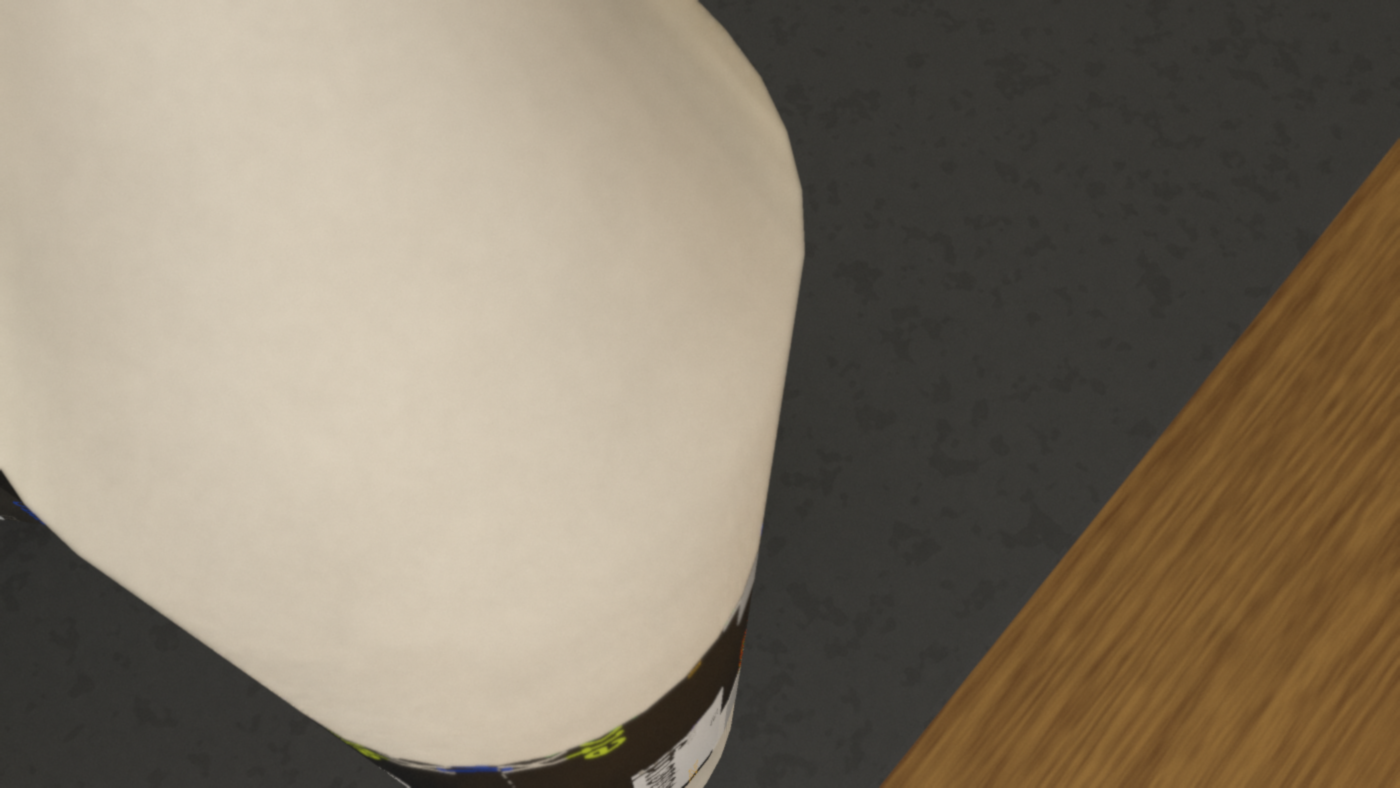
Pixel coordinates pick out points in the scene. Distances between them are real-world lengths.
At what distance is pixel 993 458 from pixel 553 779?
0.668 ft

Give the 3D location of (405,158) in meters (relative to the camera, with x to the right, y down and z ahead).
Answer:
(-0.021, -0.017, 0.093)

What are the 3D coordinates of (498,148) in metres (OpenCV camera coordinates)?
(-0.015, -0.018, 0.097)

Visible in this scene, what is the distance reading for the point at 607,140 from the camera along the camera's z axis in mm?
105

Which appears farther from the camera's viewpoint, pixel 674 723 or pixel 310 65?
pixel 674 723

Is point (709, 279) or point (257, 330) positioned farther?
point (709, 279)

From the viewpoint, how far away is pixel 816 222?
0.41 metres

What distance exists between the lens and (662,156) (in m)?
0.11

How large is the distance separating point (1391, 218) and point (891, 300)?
116.6 centimetres

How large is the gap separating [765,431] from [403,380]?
5.1cm

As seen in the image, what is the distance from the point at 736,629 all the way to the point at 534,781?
40 millimetres

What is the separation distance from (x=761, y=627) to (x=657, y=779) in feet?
0.34

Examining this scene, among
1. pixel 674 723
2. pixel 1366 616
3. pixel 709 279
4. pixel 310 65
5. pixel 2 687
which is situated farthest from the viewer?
pixel 1366 616

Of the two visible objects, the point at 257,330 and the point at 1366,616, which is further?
the point at 1366,616

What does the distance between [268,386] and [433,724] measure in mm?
71

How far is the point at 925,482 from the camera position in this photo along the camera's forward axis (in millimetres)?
374

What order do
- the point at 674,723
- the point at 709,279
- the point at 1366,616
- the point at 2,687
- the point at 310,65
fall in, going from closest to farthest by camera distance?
the point at 310,65 → the point at 709,279 → the point at 674,723 → the point at 2,687 → the point at 1366,616

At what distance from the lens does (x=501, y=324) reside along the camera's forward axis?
104mm

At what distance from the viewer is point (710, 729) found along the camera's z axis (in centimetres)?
26.7

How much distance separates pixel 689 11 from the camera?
0.414ft

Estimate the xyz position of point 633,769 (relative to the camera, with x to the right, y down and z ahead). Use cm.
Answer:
(-1.2, 6.6, 23.2)

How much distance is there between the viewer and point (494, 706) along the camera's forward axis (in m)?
0.15

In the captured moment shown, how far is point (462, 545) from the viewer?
0.12m
